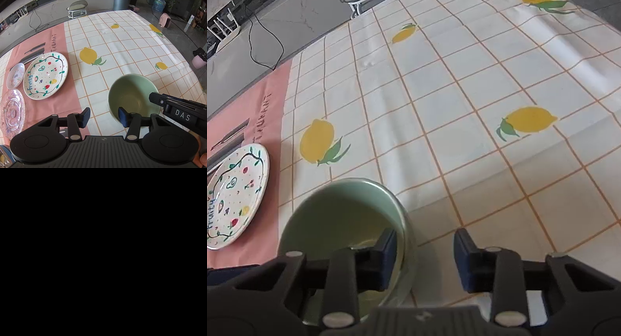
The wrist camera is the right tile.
(1) Length of the straight line joining pixel <293, 168> and pixel <397, 30>?
1: 0.519 m
2: 1.128 m
3: 0.110 m
4: 0.239 m
Solution: 4
(2) What's the z-distance of pixel <563, 37> from the camera?
1: 0.121 m
2: 0.261 m
Solution: 2
(3) So how far is pixel <363, 116> from pixel <245, 55>?
1: 2.767 m
2: 1.590 m
Solution: 2
(4) Taking 0.6 m as the threshold, is pixel <363, 116> beyond it from the camera?
1: No
2: Yes
Solution: 1
